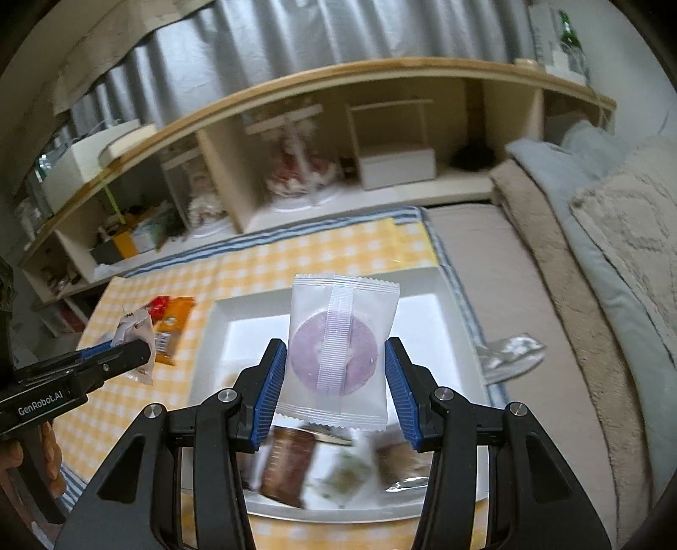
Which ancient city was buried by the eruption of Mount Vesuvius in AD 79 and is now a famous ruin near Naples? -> Pompeii
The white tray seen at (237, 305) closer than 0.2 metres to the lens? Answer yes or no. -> No
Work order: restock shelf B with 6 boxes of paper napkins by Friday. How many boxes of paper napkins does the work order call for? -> 6 boxes
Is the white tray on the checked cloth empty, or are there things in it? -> The tray has several wrapped items in it.
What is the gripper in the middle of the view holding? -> A wrapped round purple snack
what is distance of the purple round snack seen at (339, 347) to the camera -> About 0.100 metres
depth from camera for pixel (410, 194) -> About 0.495 metres
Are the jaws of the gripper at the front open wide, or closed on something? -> Closed on something
